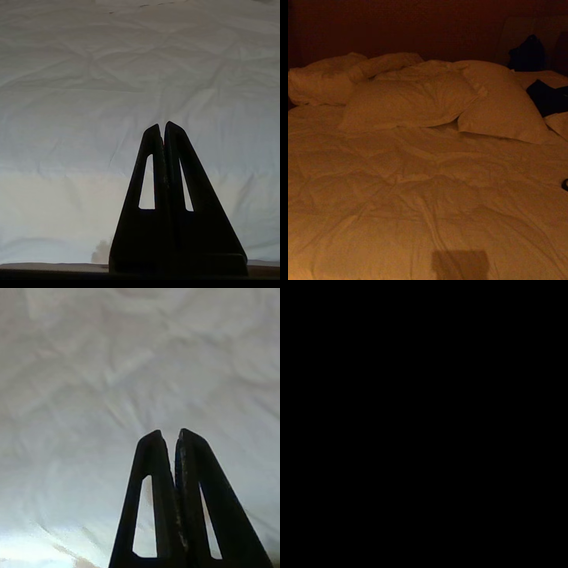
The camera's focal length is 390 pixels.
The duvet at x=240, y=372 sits 56.2 centimeters from the camera.
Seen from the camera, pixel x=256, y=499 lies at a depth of 47.9 centimeters.
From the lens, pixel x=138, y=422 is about 66.0 centimeters away.
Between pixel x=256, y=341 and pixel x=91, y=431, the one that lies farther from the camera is pixel x=91, y=431.
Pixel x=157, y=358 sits 70.0 centimeters from the camera.
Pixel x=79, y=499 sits 69.8 centimeters from the camera.
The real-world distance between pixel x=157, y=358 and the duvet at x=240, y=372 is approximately 18.3 centimeters.
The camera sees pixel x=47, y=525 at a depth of 75.2 centimeters.
